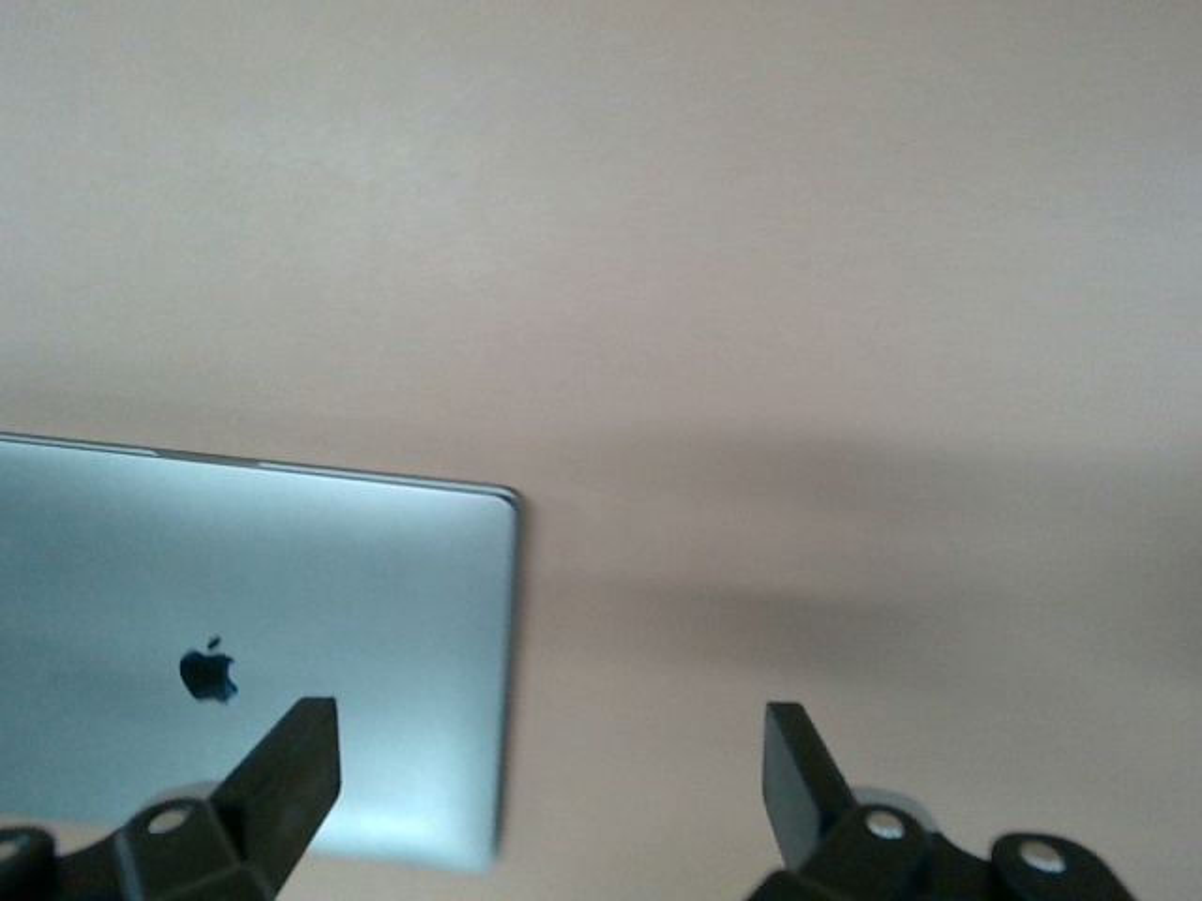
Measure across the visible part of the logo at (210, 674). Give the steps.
Real size ≈ 3.0 cm
Edge pixels: (198, 652), (226, 703)
Apparent size = √((226 − 198)² + (703 − 652)²) = 58 px
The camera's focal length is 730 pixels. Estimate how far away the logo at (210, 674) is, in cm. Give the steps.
Depth = focal length × real size ÷ apparent size = 730 × 3.0 ÷ 58 = 37.8 cm
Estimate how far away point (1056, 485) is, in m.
0.336
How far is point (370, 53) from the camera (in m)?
0.315
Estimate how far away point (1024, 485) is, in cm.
33.7
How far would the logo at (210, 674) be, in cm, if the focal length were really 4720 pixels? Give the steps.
Depth = focal length × real size ÷ apparent size = 4720 × 3.0 ÷ 58 = 244.1 cm
